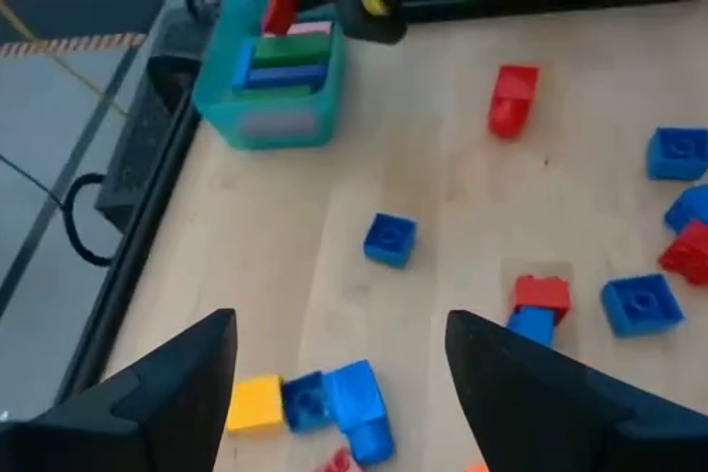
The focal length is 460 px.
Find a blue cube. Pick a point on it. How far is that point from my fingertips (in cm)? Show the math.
Where the fingertips would meet: at (341, 338), depth ≈ 11.0 cm
Blue cube: at (641, 305), depth ≈ 28.6 cm
Forward = object depth − fingertip depth = 28.6 − 11.0 = 17.6 cm
Right of the fingertips ≈ 20.7 cm
Down from the fingertips ≈ 1.1 cm
Straight-line distance = √(forward² + right² + down²) = √(17.6² + 20.7² + 1.1²) = 27.2 cm
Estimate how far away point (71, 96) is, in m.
2.068
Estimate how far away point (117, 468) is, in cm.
5.3
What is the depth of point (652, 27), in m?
0.412
